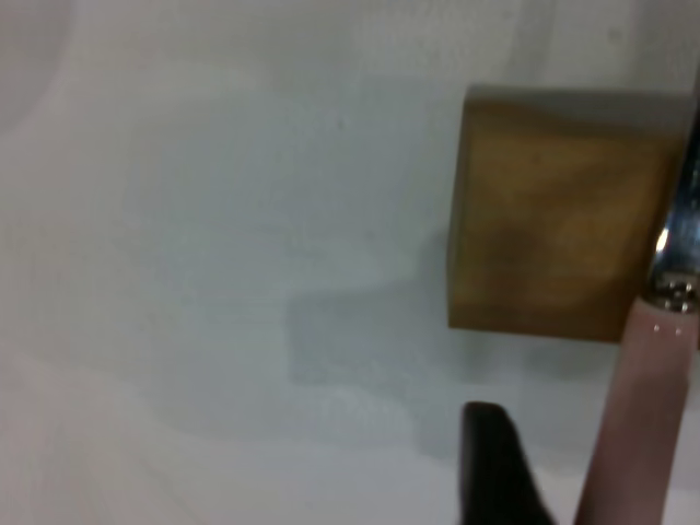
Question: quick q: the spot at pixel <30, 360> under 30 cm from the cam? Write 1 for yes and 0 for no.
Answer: 1

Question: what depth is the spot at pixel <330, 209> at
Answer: Around 15.6 cm.

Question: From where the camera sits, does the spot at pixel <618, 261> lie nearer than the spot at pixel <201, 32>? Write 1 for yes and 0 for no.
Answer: 1

